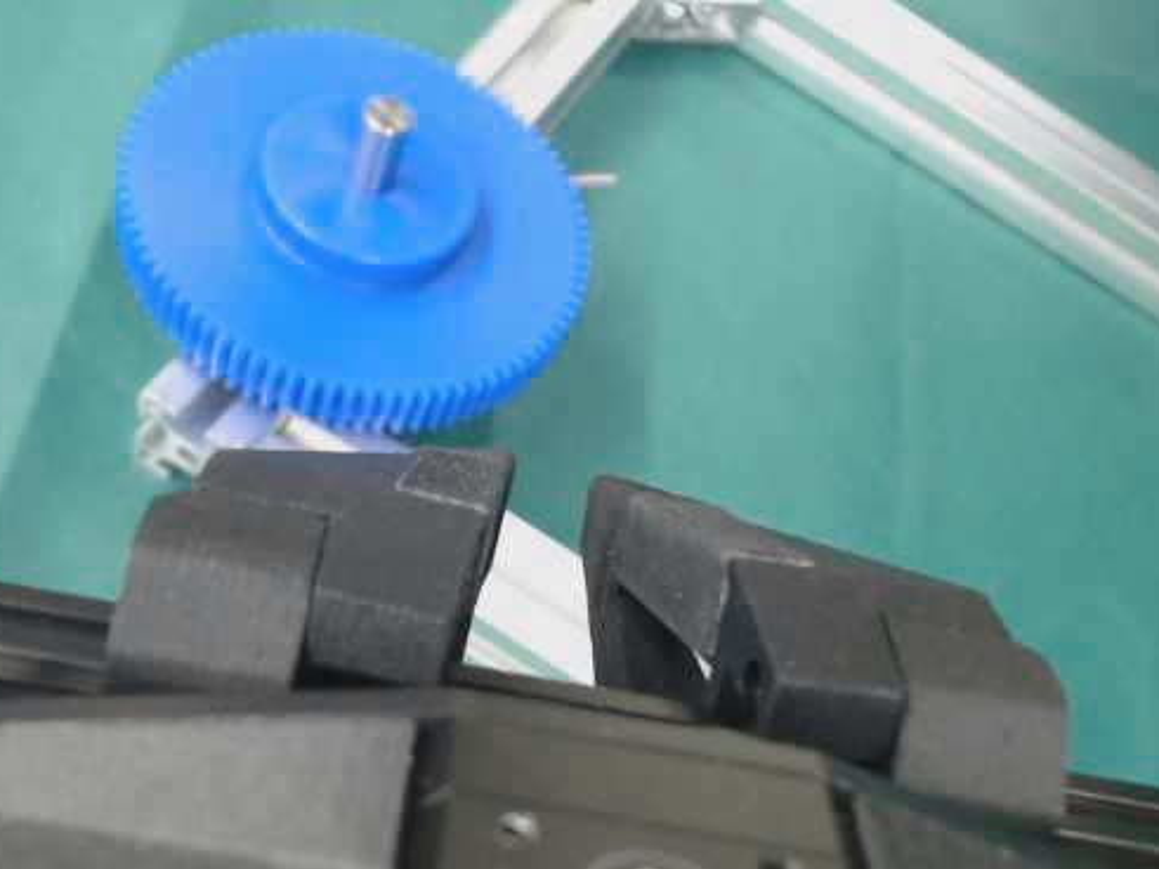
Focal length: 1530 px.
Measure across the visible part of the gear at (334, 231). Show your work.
Real size ~ 12.0 cm
Endpoints: (116, 231), (588, 231)
Size in the image = 588 - 116 = 472 px
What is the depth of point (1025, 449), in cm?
44.9
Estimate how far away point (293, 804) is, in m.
0.092
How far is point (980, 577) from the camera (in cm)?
42.2
